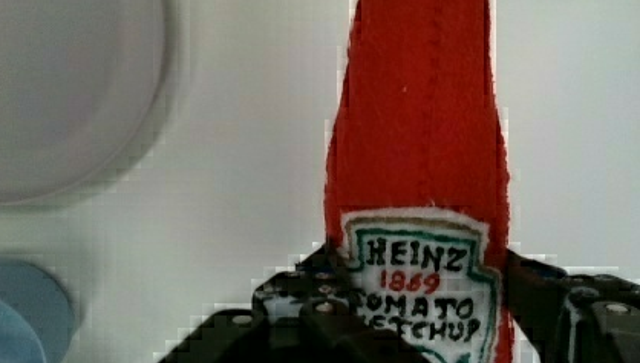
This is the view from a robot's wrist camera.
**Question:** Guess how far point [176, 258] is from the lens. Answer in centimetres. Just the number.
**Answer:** 30

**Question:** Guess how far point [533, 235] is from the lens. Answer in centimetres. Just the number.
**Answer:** 28

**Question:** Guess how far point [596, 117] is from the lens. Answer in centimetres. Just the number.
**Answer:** 30

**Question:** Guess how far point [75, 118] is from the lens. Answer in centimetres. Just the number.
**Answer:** 29

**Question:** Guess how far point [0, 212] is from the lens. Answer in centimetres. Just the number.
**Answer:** 30

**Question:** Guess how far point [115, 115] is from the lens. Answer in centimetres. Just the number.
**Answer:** 29

